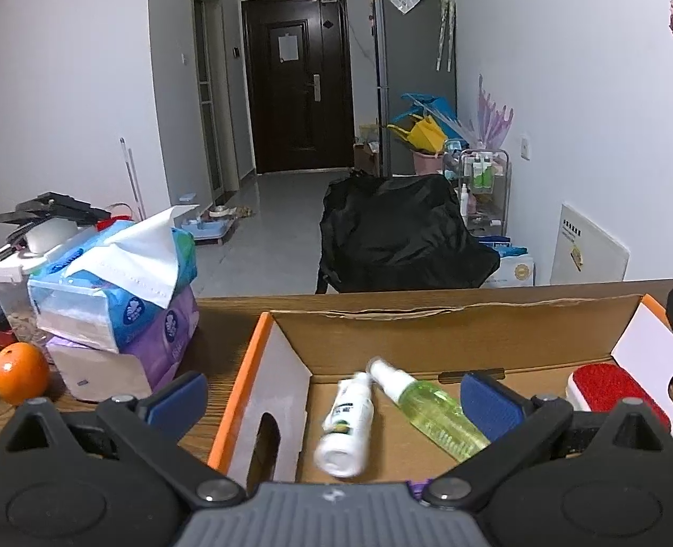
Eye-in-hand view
viewer distance to the spot at pixel 67,153 (meters): 2.3
measured distance the cardboard box at 443,341 to the spot at pixel 265,7 (meters): 4.6
far object the spot at pixel 432,434 vs the cardboard box at 443,341: cardboard box at 443,341
camera proximity the spot at pixel 213,404 vs the spot at pixel 525,249: spot at pixel 213,404
3D dist the spot at pixel 432,434 to the spot at pixel 67,153 (meters): 3.0
